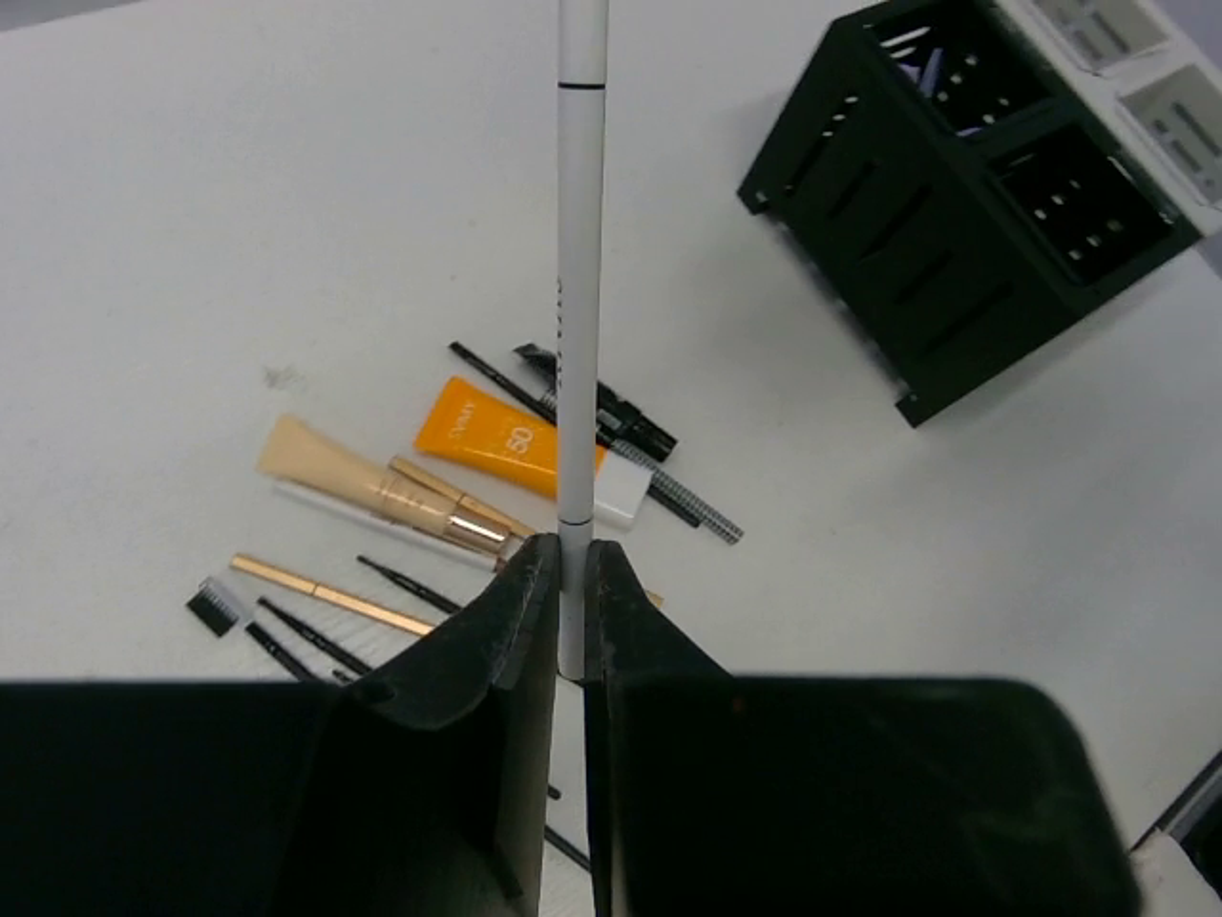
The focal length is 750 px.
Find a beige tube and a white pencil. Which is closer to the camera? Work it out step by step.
Beige tube: pixel (298, 457), depth ≈ 35.6 cm
White pencil: pixel (587, 90), depth ≈ 10.4 cm
Comparison: 10.4 < 35.6
Answer: white pencil
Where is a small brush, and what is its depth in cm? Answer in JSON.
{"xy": [218, 606], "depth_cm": 33.3}
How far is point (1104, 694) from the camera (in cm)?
41.4
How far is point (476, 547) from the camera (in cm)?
36.0
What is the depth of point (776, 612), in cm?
38.9
